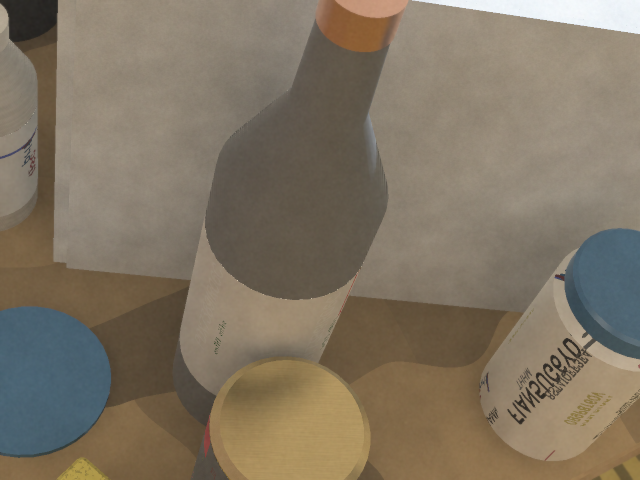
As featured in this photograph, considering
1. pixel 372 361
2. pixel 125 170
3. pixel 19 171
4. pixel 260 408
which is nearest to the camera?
pixel 260 408

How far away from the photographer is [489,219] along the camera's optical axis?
23.74 inches

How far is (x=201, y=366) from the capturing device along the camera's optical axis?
1.831 ft

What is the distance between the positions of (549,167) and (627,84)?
0.223ft

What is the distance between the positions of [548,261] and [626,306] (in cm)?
11.2

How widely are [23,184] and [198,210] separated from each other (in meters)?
0.107

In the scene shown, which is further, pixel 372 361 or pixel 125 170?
pixel 372 361

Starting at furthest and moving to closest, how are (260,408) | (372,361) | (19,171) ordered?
(372,361), (19,171), (260,408)

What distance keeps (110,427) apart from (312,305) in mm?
165

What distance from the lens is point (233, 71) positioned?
50.1 cm

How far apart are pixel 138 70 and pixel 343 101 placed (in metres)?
0.133

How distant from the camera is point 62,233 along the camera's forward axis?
615 millimetres

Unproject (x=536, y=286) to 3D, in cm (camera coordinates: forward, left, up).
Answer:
(66.3, -13.1, -2.8)

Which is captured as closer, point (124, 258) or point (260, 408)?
point (260, 408)

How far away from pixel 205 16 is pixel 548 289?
22.3 cm

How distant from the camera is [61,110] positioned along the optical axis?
1.731ft

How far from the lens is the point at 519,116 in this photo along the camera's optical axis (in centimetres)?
53.1

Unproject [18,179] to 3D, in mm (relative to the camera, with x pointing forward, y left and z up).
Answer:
(613, 168, 34)

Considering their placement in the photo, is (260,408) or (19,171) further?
(19,171)

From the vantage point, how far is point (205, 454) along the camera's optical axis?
1.639 ft

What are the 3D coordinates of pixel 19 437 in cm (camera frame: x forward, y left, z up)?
(57.3, 15.7, -10.3)

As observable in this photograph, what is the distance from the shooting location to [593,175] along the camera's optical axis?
1.873 ft

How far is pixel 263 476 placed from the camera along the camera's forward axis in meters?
0.477
